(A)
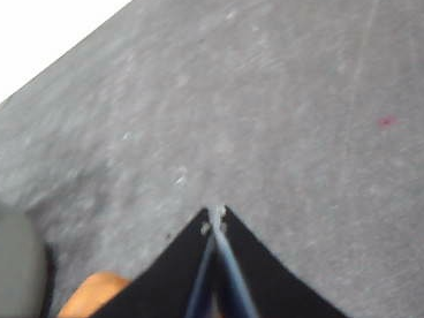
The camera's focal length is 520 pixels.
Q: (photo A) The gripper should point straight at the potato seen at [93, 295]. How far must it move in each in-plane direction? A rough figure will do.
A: 6 centimetres to the left; 10 centimetres down
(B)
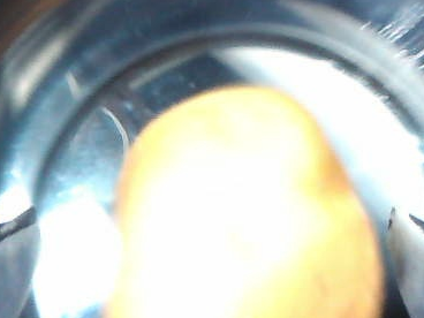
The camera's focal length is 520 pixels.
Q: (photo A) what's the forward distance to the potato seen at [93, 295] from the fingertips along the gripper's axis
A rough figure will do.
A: 9 centimetres
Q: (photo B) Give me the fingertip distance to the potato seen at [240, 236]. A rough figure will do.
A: 3 centimetres
